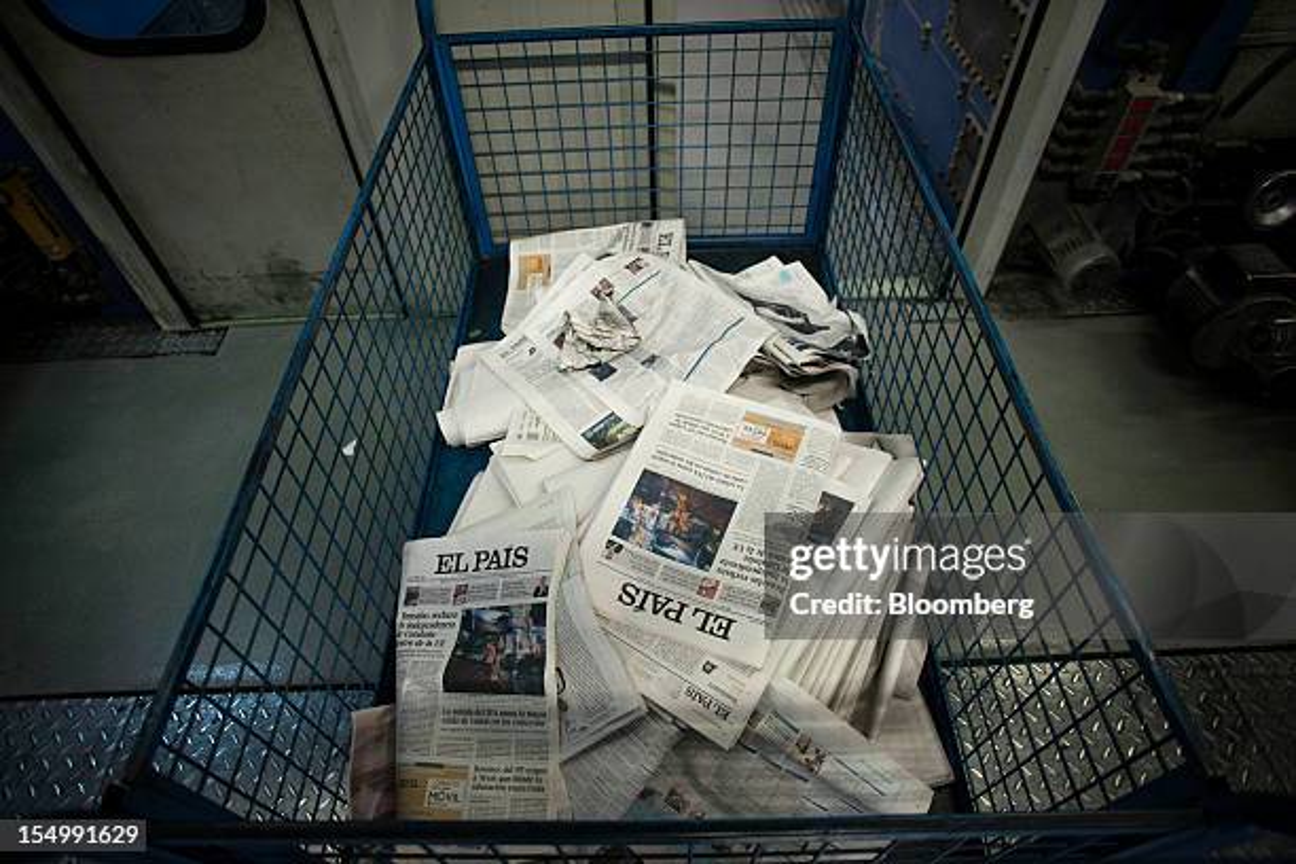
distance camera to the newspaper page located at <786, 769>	4 feet
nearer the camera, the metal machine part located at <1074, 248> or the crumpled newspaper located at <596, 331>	the crumpled newspaper
